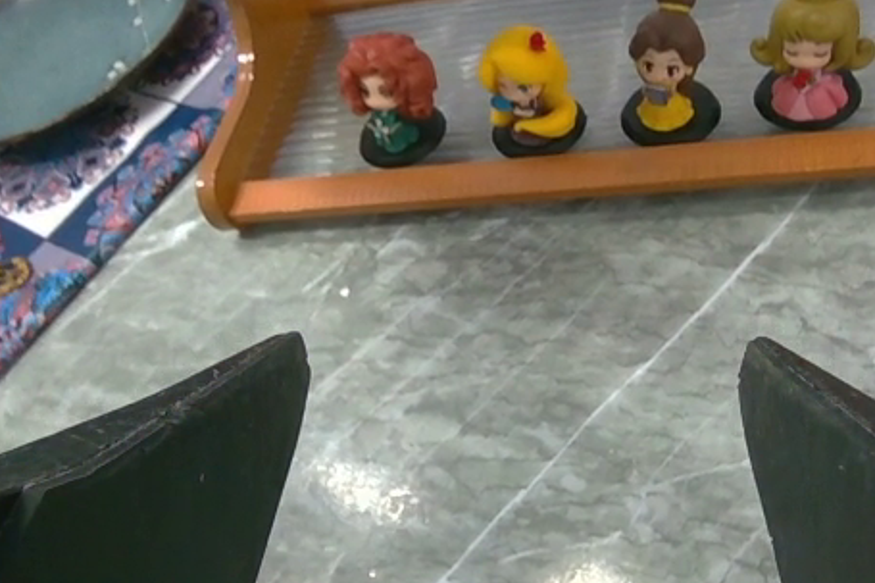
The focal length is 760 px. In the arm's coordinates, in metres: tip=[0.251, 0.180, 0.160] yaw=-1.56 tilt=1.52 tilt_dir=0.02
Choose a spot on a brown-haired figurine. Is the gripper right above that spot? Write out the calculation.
Brown-haired figurine: pixel (672, 110)
Spot straight below the gripper: (634, 565)
Error right in the picture ≈ 0.035 m
Error up in the picture ≈ 0.187 m
Picture right, in the arm's axes = (cos(yaw), sin(yaw)) = (cos(-1.56), sin(-1.56)) = (0.011, -1.000)
Picture up, in the arm's axes = (-sin(yaw), cos(yaw)) = (1.000, 0.011)
Move = error right · picture right + error up · picture up = 0.035 · (0.011, -1.000) + 0.187 · (1.000, 0.011) = (0.187, -0.033) m
Goal = tip + move = (0.251, 0.180) + (0.187, -0.033) = (0.438, 0.147) m
Distance to move = √(0.187² + (-0.033)²) = 0.190 m
Lined up (within 0.02 m)? 0.190 ≥ 0.02, so no
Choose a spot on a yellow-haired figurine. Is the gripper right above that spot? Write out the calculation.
Yellow-haired figurine: pixel (539, 120)
Spot straight below the gripper: (634, 565)
Error right in the picture ≈ -0.025 m
Error up in the picture ≈ 0.187 m
Picture right, in the arm's axes = (cos(yaw), sin(yaw)) = (cos(-1.56), sin(-1.56)) = (0.011, -1.000)
Picture up, in the arm's axes = (-sin(yaw), cos(yaw)) = (1.000, 0.011)
Move = error right · picture right + error up · picture up = -0.025 · (0.011, -1.000) + 0.187 · (1.000, 0.011) = (0.187, 0.027) m
Goal = tip + move = (0.251, 0.180) + (0.187, 0.027) = (0.438, 0.207) m
Distance to move = √(0.187² + 0.027²) = 0.189 m
Lined up (within 0.02 m)? 0.189 ≥ 0.02, so no
